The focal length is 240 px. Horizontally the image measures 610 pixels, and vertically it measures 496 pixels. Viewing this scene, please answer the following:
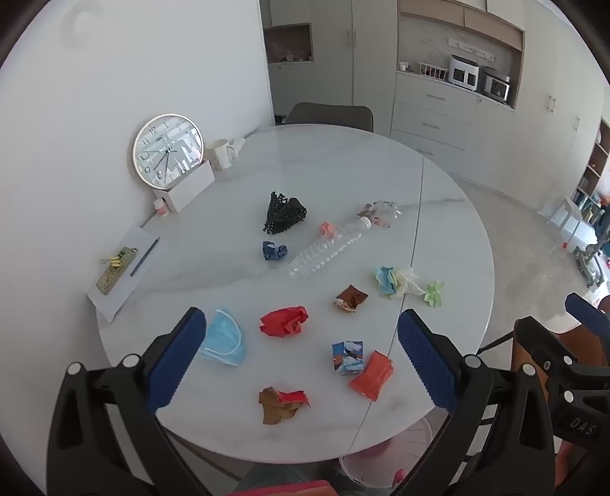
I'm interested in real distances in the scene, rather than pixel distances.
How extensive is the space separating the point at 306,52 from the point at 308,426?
277.7 centimetres

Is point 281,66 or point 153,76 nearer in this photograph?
point 153,76

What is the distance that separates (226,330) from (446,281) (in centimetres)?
47.9

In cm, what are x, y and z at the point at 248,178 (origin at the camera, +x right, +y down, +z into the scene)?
(-18.1, -24.2, 77.4)

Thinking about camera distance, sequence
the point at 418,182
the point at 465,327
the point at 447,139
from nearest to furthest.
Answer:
the point at 465,327 < the point at 418,182 < the point at 447,139

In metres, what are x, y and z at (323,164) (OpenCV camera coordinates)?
(0.084, -0.300, 0.800)

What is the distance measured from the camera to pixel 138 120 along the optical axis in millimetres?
515

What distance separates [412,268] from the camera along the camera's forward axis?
0.461 meters

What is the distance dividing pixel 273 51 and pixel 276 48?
2.11 inches

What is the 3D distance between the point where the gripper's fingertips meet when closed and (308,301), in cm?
34.3

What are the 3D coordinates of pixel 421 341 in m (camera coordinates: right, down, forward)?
(0.054, 0.042, 0.089)

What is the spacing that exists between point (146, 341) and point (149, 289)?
14.4cm

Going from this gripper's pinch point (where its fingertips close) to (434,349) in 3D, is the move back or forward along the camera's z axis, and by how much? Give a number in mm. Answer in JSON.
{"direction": "back", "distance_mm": 53}

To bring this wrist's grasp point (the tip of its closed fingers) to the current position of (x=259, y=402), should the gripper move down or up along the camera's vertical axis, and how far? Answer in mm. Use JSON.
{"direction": "down", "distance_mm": 217}

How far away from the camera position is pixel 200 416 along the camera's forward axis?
316 mm

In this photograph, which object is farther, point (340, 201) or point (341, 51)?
point (341, 51)

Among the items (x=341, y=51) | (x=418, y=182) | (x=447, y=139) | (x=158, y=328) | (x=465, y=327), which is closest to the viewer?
(x=465, y=327)

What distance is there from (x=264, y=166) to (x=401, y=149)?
22.54 inches

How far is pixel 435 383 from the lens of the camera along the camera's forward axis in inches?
2.82

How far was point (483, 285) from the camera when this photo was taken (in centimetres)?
43.9

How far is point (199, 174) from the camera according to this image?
0.707 metres

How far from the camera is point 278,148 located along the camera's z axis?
907mm

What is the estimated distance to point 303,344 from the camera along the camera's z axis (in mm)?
406

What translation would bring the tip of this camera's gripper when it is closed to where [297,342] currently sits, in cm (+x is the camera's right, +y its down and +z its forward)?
(-0.6, 13.8, 28.0)

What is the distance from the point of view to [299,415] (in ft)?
1.054

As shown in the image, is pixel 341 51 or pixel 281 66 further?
pixel 281 66

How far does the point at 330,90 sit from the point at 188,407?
2546 millimetres
